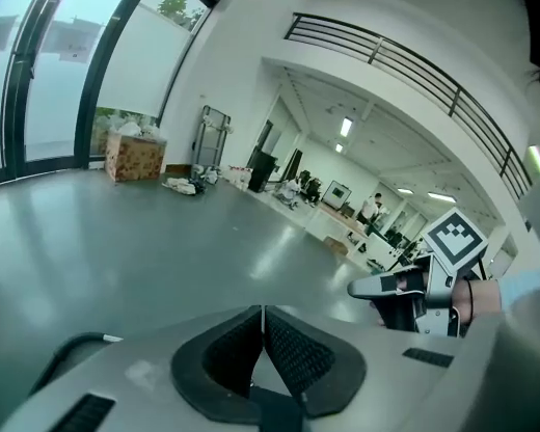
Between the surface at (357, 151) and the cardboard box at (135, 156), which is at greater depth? the surface at (357, 151)
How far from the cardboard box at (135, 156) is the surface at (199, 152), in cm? 98.9 centimeters
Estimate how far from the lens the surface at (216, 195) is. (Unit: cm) 209.6 centimeters
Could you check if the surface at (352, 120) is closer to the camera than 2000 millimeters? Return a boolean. false
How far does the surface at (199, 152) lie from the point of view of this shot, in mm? 2151 millimeters
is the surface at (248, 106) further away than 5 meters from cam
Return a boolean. false
